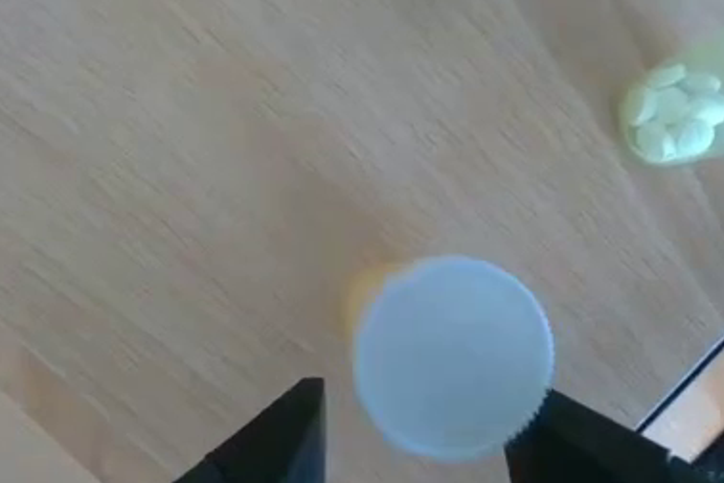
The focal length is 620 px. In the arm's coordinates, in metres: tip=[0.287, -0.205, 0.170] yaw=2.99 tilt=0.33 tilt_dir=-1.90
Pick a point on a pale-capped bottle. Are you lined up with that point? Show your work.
Pale-capped bottle: pixel (452, 355)
Spot straight below the gripper: (407, 414)
Gap right in the picture ≈ 0.001 m
Gap up in the picture ≈ 0.013 m
Picture right, in the arm's axes = (cos(yaw), sin(yaw)) = (cos(2.99), sin(2.99)) = (-0.989, 0.151)
Picture up, in the arm's axes = (-sin(yaw), cos(yaw)) = (-0.151, -0.989)
Move = gap right × picture right + gap up × picture up = 0.001 × (-0.989, 0.151) + 0.013 × (-0.151, -0.989) = (-0.003, -0.013) m
Goal = tip + move = (0.287, -0.205) + (-0.003, -0.013) = (0.284, -0.218) m
Distance to move = √((-0.003)² + (-0.013)²) = 0.013 m
Lined up (within 0.02 m)? 0.013 < 0.02, so yes
